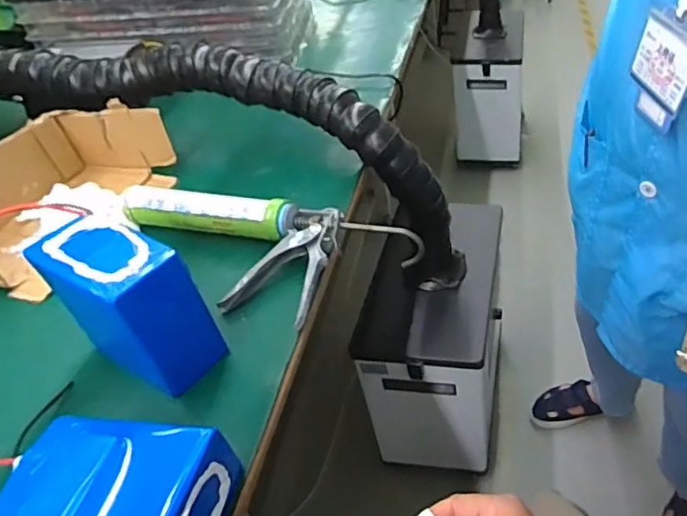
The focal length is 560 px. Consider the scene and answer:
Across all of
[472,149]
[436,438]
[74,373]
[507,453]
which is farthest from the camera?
[472,149]

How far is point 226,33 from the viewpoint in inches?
45.76

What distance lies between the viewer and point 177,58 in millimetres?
939

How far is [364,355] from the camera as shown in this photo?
1.017 m

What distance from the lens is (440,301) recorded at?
3.458 ft

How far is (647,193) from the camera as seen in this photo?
58.2 centimetres

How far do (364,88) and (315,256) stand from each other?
0.544 m

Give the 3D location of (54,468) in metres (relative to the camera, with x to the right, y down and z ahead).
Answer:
(-0.215, 0.162, 0.495)

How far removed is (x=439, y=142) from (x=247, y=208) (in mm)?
2206

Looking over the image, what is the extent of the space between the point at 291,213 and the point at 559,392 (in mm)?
888

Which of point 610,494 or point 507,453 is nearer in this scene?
point 610,494

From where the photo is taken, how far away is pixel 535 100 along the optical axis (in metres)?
2.213

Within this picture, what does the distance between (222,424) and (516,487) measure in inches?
35.77

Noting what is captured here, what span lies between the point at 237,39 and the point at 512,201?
1.324 m

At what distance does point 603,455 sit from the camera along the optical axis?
123.6cm

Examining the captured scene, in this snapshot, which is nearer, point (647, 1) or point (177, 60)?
point (647, 1)

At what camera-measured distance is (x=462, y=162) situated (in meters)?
2.159

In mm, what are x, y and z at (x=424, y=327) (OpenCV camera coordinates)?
(153, 126, 1015)

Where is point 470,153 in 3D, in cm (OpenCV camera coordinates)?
(48.7, -39.4, 205.9)

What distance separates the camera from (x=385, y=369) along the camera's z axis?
1001 mm

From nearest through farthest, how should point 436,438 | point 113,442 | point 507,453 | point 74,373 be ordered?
point 113,442 < point 74,373 < point 436,438 < point 507,453

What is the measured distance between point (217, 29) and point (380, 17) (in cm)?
41.9

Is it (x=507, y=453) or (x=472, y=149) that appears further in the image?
(x=472, y=149)
